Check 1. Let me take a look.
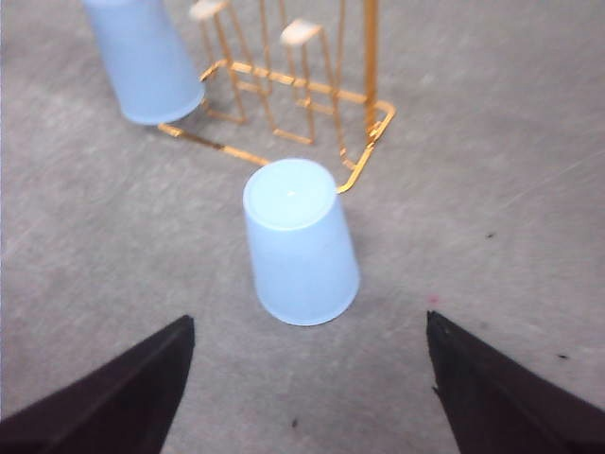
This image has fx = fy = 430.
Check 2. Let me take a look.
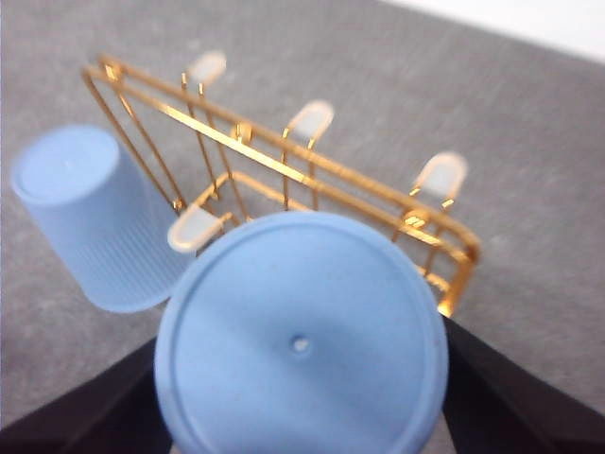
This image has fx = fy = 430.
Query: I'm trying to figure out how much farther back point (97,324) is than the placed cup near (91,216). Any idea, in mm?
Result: 112 mm
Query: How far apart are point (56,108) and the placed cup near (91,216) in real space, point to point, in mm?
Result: 321 mm
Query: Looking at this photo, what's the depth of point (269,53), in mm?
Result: 499 mm
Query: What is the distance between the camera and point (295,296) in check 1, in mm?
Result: 289 mm
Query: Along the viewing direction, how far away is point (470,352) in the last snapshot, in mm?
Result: 99 mm
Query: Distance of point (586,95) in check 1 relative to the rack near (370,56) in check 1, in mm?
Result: 250 mm
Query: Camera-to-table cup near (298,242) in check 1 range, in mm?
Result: 247 mm
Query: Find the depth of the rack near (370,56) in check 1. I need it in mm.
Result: 333 mm
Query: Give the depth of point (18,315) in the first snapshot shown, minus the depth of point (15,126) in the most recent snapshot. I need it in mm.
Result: -113 mm
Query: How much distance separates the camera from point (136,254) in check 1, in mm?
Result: 369 mm
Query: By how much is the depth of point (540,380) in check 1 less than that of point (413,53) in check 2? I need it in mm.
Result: 395 mm
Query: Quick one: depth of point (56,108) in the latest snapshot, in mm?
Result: 469 mm
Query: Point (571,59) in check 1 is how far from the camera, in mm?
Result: 465 mm
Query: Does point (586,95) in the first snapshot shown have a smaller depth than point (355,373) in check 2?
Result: no
